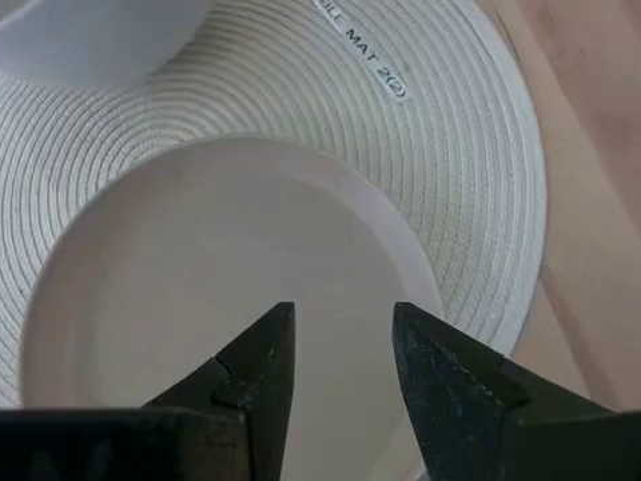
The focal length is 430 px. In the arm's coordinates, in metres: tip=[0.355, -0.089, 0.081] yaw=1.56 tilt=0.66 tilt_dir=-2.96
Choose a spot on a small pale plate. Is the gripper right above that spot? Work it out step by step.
Small pale plate: at (221, 279)
Where the gripper would land: (358, 344)
Offset right in the image ≈ -0.065 m
Offset up in the image ≈ 0.030 m
Image right, in the arm's axes = (cos(yaw), sin(yaw)) = (cos(1.56), sin(1.56)) = (0.011, 1.000)
Image up, in the arm's axes = (-sin(yaw), cos(yaw)) = (-1.000, 0.011)
Move = offset right * image right + offset up * image up = -0.065 * (0.011, 1.000) + 0.030 * (-1.000, 0.011) = (-0.031, -0.065) m
Goal = tip + move = (0.355, -0.089) + (-0.031, -0.065) = (0.324, -0.154) m
Length of the move = sqrt((-0.031)^2 + (-0.065)^2) = 0.072 m
Lined up (within 0.02 m)? 0.072 >= 0.02, so no
